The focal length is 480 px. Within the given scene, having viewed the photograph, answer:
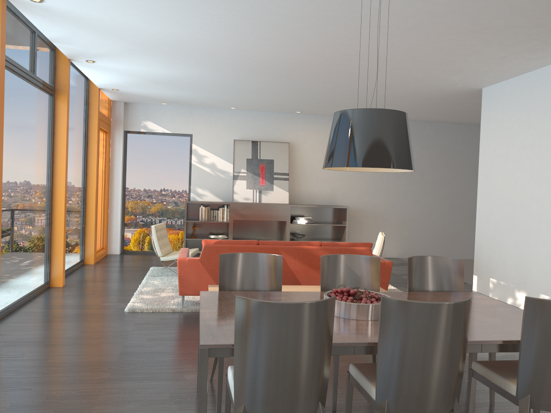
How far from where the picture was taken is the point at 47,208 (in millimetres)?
6471

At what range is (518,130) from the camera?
21.4 feet

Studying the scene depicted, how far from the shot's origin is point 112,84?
321 inches

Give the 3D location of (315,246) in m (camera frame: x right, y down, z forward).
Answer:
(0.48, 0.52, 5.72)

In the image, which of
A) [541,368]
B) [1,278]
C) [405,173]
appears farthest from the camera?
[405,173]

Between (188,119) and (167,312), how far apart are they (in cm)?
556

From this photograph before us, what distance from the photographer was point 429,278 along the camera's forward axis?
152 inches

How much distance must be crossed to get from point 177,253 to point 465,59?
5.05m

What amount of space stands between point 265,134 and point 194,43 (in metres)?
4.84

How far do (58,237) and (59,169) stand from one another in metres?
0.95

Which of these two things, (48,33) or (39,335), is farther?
(48,33)

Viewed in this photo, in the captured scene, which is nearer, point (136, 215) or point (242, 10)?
point (242, 10)

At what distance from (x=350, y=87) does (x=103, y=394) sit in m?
5.90

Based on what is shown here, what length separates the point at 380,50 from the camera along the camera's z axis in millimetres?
5640

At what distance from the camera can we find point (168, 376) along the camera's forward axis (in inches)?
143

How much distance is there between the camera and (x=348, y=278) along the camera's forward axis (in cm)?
375

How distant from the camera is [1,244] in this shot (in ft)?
16.4

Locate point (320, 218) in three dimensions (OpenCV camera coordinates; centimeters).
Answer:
(100, 36, 1049)

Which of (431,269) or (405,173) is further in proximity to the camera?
(405,173)

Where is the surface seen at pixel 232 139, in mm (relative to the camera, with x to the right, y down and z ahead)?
(-934, -1354, 10283)

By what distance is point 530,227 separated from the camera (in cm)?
622

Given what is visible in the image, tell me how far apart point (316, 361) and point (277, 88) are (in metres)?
6.33

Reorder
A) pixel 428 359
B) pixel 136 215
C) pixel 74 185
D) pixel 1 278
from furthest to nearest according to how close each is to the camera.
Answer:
pixel 136 215 > pixel 74 185 > pixel 1 278 > pixel 428 359
